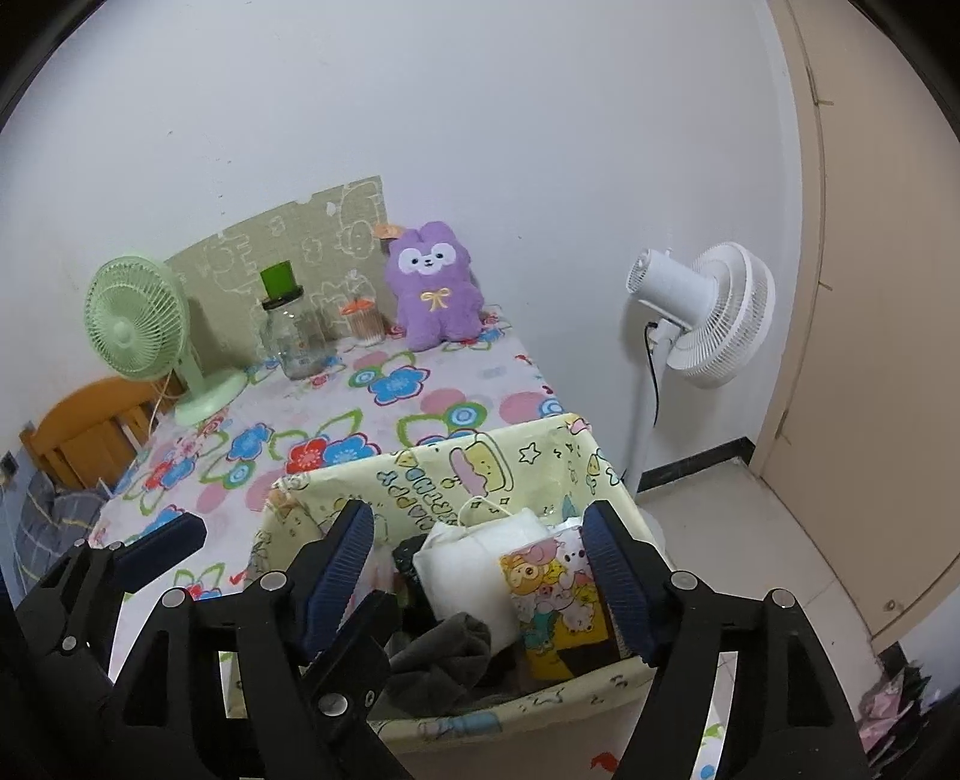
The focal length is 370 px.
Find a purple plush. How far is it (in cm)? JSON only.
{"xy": [434, 285], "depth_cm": 52.2}
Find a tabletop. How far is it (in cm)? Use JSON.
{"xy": [420, 407], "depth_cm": 42.1}
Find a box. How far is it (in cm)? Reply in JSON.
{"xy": [480, 473], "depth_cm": 21.7}
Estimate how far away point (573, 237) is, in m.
0.63
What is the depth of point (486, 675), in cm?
15.1
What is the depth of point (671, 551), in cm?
93.3
